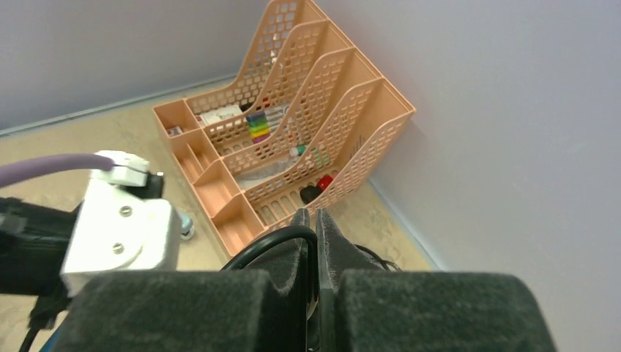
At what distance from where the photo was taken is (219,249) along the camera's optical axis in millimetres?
592

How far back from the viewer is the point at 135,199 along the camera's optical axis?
16.8 centimetres

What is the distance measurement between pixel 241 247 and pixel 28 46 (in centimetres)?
51.9

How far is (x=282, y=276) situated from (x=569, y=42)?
468mm

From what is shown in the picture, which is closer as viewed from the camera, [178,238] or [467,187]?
[178,238]

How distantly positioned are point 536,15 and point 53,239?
0.53 m

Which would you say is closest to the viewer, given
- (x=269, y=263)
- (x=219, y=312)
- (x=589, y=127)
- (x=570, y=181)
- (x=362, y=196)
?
(x=219, y=312)

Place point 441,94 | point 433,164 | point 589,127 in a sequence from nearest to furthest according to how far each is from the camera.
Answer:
point 589,127 < point 441,94 < point 433,164

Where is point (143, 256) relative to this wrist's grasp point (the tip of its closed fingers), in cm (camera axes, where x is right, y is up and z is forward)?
(-8.4, -2.2, 0.6)

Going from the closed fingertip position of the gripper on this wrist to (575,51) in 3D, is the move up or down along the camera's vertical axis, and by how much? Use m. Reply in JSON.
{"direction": "up", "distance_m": 0.168}

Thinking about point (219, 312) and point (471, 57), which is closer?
point (219, 312)

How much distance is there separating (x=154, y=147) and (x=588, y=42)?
2.377 ft

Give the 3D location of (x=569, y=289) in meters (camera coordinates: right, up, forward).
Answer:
(0.391, -0.167, 0.486)

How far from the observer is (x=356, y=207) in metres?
0.71

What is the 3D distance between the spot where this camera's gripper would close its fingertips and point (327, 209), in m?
0.55

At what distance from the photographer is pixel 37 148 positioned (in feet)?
1.98

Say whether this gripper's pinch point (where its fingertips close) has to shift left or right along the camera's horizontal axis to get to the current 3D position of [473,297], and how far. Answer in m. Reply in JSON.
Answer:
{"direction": "right", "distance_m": 0.018}

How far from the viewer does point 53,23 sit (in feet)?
1.81

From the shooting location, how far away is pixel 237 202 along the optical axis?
58.0cm

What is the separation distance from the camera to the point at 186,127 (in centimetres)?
69.9

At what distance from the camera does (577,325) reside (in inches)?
19.60

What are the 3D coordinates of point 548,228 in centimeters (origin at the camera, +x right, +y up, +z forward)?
(35.0, -7.1, 47.6)

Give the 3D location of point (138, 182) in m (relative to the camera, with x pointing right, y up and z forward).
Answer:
(-0.096, -0.001, 0.171)

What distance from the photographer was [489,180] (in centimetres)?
52.2

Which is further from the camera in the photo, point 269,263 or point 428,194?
point 428,194

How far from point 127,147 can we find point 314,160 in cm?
38.5

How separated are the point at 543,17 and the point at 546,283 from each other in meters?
0.40
